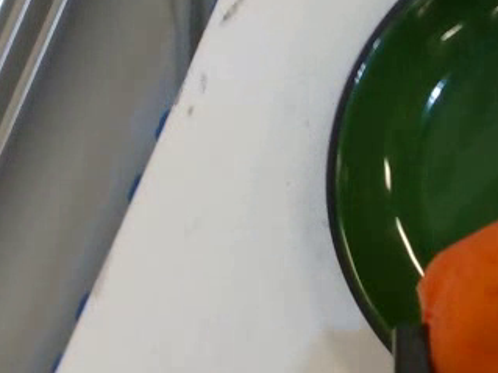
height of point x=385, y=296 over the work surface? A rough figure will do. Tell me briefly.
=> Measured up from the work surface, point x=385, y=296 is at 0.02 meters.
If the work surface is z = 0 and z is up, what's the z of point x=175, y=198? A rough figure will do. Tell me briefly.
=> Relative to the work surface, the height of point x=175, y=198 is 0.00 meters.
